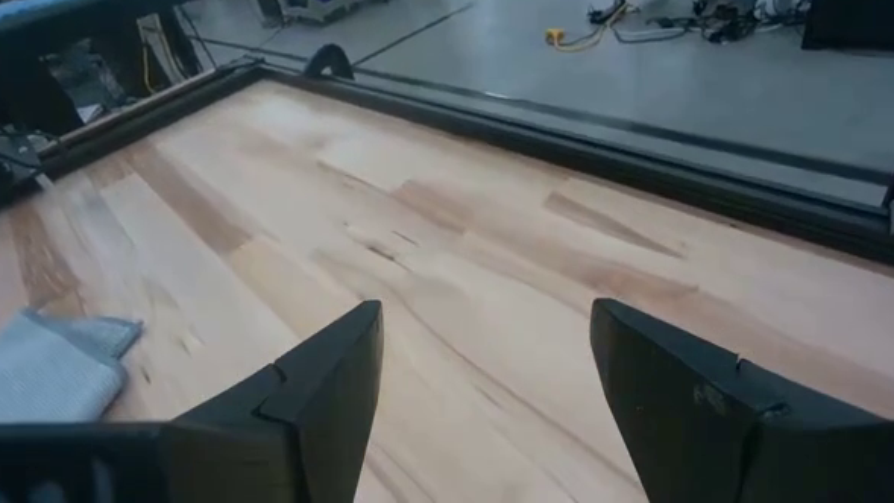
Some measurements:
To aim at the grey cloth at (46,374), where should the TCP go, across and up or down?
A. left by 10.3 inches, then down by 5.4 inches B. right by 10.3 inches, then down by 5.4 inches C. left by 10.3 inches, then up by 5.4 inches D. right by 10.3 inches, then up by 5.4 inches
A. left by 10.3 inches, then down by 5.4 inches
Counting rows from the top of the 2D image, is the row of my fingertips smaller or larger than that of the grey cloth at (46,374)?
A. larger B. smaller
B. smaller
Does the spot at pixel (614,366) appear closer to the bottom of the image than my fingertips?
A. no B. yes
B. yes
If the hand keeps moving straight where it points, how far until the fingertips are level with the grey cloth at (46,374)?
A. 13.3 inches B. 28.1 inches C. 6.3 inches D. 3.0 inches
C. 6.3 inches
